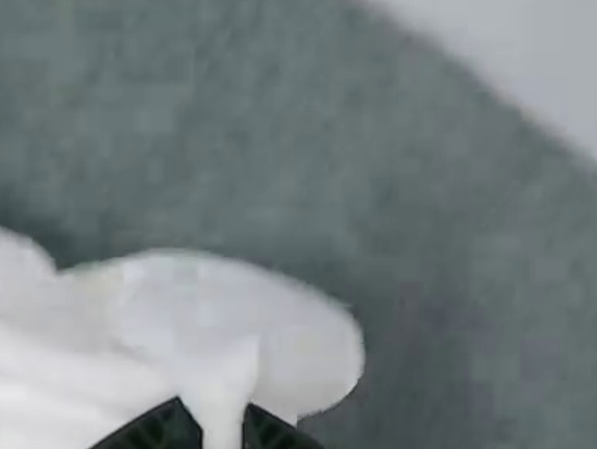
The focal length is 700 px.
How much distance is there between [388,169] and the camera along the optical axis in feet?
1.00

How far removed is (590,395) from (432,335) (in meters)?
0.09

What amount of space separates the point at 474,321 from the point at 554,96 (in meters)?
0.11

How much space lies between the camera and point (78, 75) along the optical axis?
257 mm

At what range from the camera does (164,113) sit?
0.27m

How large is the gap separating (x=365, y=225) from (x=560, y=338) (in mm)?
109

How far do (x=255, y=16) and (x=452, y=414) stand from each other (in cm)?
18.4

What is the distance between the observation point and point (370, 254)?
292mm

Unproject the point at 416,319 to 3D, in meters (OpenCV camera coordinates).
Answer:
(0.050, 0.040, 0.295)

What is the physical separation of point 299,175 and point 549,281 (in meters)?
0.13

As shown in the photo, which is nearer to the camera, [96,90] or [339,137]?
[96,90]

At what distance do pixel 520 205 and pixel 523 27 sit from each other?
7.8cm

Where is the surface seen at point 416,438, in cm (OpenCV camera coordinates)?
(4.9, 8.8, 28.3)

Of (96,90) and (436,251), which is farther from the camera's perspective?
(436,251)

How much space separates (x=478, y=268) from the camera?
312 mm

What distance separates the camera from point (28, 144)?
244 millimetres

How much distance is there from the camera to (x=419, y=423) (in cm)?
28.5

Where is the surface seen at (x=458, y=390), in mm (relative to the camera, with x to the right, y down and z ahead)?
(68, 71, 296)

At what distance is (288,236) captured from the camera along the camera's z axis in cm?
27.8

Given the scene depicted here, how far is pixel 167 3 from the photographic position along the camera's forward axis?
11.01 inches

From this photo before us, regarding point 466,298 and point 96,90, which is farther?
point 466,298
